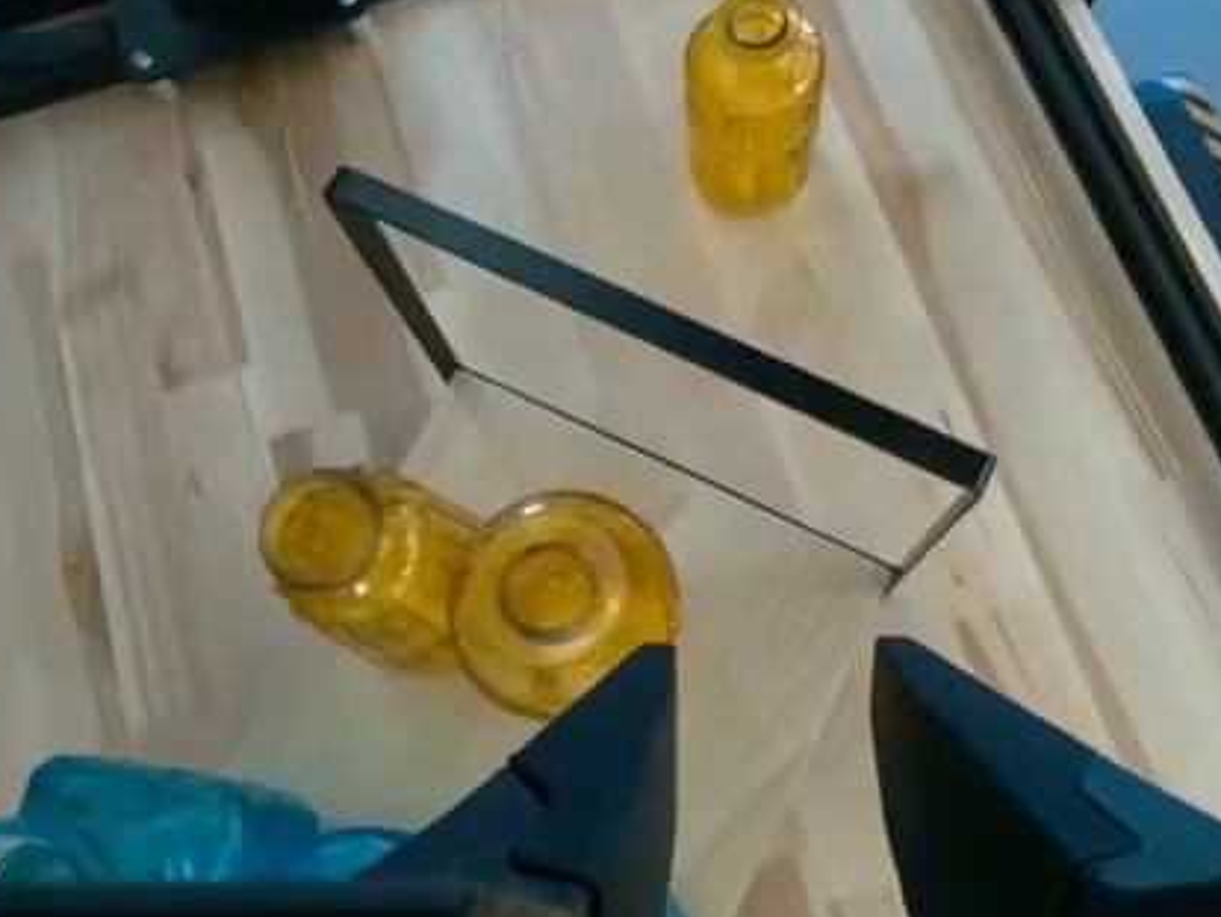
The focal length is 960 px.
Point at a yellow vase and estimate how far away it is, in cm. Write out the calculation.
Location: (756, 48)
Edge pixels: (688, 98), (818, 98)
Span in pixels = 818 - 688 = 130 px
Physical span ≈ 5.5 cm
Depth = focal length · physical span / span in pixels = 960 · 5.5 / 130 = 40.6 cm
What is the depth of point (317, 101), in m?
0.491
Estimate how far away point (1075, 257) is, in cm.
45.3
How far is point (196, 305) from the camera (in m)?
0.465
